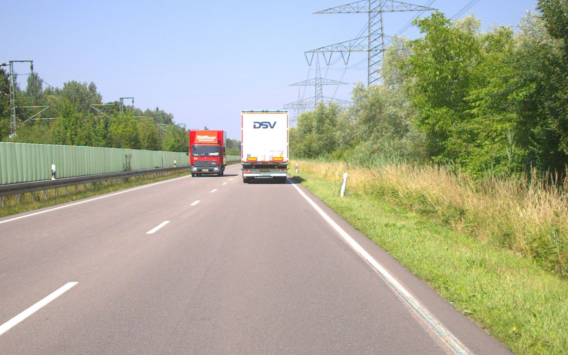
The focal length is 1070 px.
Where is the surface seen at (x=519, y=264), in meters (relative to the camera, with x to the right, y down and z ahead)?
(3.32, 1.22, 15.07)

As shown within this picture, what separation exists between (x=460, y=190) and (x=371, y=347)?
14.3 m

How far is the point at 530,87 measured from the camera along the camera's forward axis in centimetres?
2569

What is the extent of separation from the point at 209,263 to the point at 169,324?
5.33 metres

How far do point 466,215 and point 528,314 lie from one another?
457 inches

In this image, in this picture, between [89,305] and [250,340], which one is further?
[89,305]

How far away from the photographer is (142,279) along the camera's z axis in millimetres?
13235

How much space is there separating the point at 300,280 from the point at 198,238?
22.3 feet

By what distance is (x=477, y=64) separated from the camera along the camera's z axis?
43.4 metres

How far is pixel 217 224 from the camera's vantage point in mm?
23733

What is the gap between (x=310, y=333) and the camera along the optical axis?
30.4 ft

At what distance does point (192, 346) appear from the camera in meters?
8.58

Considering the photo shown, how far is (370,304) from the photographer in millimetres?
11094

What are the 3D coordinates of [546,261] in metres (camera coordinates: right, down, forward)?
(3.66, 1.17, 14.87)

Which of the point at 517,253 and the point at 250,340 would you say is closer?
the point at 250,340

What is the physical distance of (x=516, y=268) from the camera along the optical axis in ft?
48.1

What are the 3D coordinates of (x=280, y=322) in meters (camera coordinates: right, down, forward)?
(-0.03, 1.33, 9.84)

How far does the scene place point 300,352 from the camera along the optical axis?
8391mm

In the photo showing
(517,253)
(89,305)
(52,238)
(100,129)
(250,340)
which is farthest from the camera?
(100,129)

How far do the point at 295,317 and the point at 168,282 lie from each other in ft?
9.96

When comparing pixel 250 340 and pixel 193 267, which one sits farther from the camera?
pixel 193 267

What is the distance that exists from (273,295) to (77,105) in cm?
5343

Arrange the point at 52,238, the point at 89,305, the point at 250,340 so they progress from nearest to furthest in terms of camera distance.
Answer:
the point at 250,340, the point at 89,305, the point at 52,238
